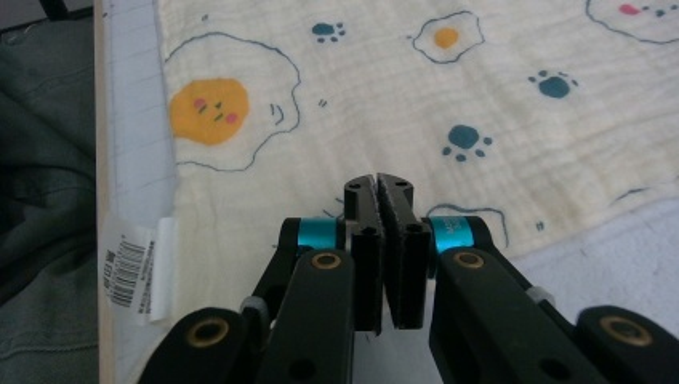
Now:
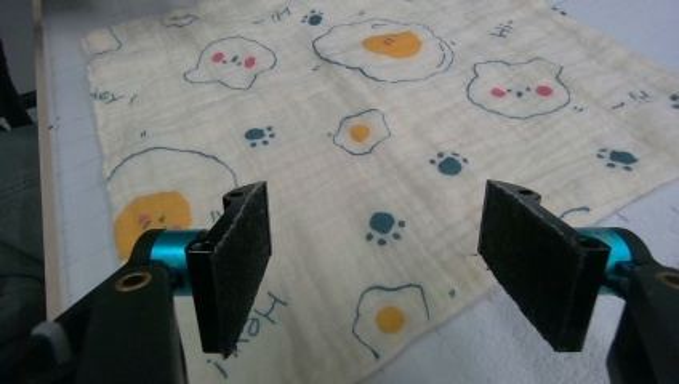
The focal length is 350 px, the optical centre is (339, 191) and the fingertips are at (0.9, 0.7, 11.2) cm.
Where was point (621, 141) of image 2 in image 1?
out of view
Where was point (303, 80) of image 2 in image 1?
out of view
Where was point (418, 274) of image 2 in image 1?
[501, 199]
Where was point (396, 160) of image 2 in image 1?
[487, 71]
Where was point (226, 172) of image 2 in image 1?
[289, 66]
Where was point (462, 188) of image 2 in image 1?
[566, 113]
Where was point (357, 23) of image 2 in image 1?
out of view
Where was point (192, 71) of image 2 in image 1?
out of view
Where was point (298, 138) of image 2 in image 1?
[372, 38]
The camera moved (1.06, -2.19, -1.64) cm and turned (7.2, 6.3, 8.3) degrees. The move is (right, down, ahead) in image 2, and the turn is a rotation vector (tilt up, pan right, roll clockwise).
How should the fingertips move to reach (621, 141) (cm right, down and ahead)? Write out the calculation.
Same point in image 1: out of view, so can't triangulate
Depth ≈ 16.7 cm
Right of the camera ≈ 13.7 cm
Down from the camera ≈ -2.4 cm
Offset = (right, down, depth) − fingertips = (13.7, -2.4, 16.7) − (0.9, 0.7, 11.2) = (12.8, -3.1, 5.5) cm
Between the fingers? no
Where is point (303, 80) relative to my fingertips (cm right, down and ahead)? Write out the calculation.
Same point in image 1: out of view, so can't triangulate
Depth ≈ 21.0 cm
Right of the camera = (x − centre x) × depth ÷ focal length = (303 − 339) × 21.0 ÷ 350 = -2.2 cm
Down from the camera = (y − centre y) × depth ÷ focal length = (80 − 191) × 21.0 ÷ 350 = -6.7 cm
Offset = (right, down, depth) − fingertips = (-2.2, -6.7, 21.0) − (0.9, 0.7, 11.2) = (-3.1, -7.4, 9.8) cm
Between the fingers? no
